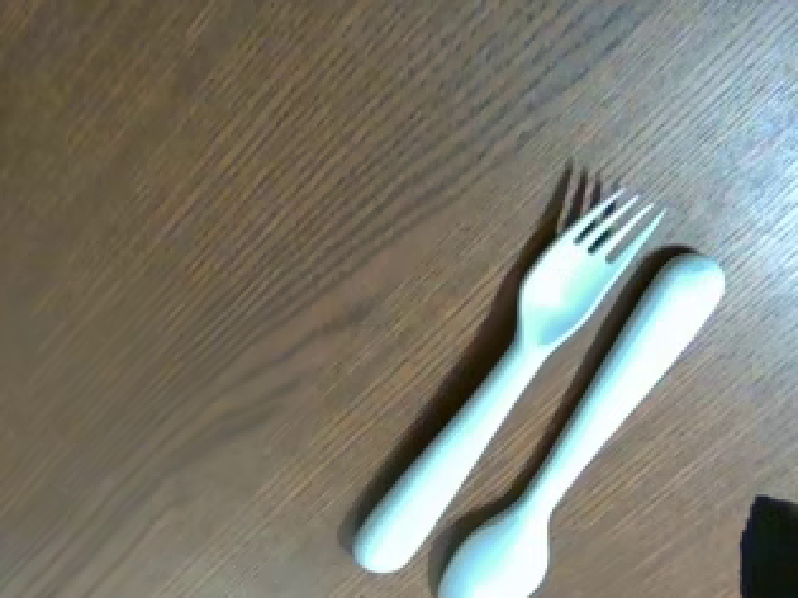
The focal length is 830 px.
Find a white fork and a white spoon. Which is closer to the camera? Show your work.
White fork: at (573, 274), depth ≈ 25.4 cm
White spoon: at (500, 558), depth ≈ 29.0 cm
Compare the depths: 25.4 < 29.0
Closer to the camera: white fork
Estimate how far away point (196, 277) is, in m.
0.261
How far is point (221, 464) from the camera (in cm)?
28.6
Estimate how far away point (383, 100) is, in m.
0.241
